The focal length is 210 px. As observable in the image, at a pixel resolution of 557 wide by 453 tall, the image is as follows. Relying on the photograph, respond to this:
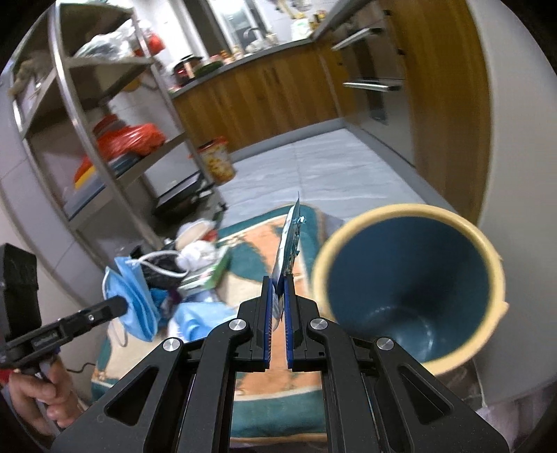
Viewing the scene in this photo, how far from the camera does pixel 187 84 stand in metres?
1.280

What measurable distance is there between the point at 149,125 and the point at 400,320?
2.963ft

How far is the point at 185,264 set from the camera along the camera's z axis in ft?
1.089

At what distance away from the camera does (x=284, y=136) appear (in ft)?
5.222

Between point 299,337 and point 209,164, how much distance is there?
1.430m

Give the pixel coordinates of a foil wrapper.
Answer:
(289, 240)

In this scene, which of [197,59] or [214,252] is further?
[197,59]

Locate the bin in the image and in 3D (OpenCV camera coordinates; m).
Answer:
[411, 278], at (0.263, 0.096, 0.362)

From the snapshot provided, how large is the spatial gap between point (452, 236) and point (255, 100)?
5.224ft

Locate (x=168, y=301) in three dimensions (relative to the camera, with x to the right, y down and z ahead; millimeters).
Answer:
(-188, 121, 316)

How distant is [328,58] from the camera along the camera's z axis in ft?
3.479

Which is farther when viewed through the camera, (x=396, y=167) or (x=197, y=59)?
(x=197, y=59)

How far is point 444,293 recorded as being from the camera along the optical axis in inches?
11.58

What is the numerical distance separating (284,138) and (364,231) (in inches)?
58.41

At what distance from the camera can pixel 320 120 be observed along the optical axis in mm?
1507

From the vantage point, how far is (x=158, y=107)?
3.924 ft

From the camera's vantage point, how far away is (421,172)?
0.586 metres

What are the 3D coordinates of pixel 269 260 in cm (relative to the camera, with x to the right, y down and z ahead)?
(-1.6, 5.2, 36.3)

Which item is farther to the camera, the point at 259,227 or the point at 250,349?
the point at 259,227
